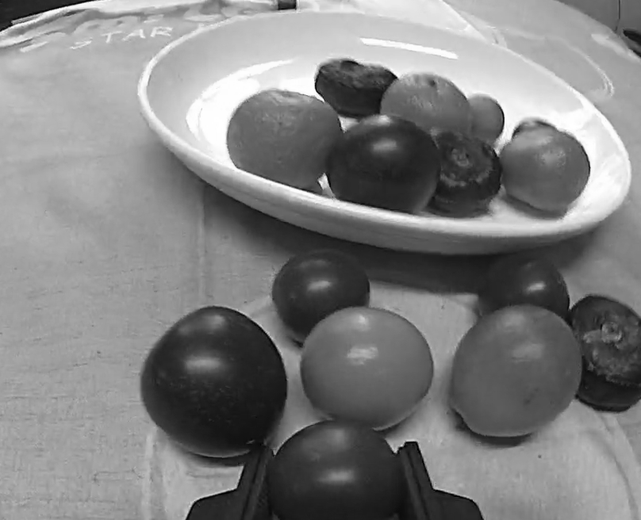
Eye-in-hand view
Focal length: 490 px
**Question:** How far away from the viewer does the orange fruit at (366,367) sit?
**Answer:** 12.0 cm

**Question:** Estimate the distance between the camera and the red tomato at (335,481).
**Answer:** 9.7 cm

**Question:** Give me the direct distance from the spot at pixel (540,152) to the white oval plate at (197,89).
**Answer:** 18.0 cm

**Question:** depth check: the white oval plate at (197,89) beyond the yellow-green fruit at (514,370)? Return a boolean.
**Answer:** True

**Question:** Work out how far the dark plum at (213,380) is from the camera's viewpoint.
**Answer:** 11.1 cm

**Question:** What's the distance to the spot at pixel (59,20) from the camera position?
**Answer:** 42.1 cm

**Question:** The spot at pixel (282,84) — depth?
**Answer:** 28.3 cm

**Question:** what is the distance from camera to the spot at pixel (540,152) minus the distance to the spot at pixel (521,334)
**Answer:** 6.9 cm

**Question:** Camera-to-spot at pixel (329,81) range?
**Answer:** 24.9 cm

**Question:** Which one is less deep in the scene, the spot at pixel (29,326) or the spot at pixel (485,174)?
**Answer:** The spot at pixel (29,326)

